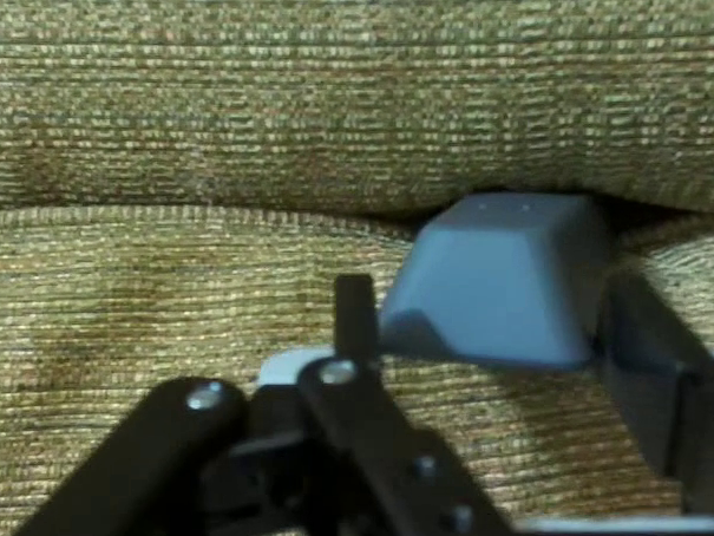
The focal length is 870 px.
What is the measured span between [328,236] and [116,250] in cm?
5.9

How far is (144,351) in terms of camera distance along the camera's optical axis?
234mm

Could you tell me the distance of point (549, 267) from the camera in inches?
6.45

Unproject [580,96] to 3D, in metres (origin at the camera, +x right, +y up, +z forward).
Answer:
(0.056, 0.044, 0.220)

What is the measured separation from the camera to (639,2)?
0.207 meters

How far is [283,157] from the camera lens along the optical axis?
23.8 cm

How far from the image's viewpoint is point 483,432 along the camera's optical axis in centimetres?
22.2

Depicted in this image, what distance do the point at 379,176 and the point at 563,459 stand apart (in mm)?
89

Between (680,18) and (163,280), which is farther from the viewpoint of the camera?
(163,280)

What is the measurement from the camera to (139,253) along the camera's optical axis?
0.778ft

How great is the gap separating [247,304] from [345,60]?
2.72 inches

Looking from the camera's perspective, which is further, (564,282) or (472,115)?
(472,115)

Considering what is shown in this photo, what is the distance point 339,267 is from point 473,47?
6.8cm

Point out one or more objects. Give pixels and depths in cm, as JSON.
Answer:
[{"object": "black remote", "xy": [508, 248], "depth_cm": 16.5}]

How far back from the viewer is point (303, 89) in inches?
8.85

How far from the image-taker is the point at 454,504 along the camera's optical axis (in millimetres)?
91

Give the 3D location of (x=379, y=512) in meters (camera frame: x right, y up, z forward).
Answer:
(0.002, -0.026, 0.092)

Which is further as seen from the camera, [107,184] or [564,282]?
[107,184]
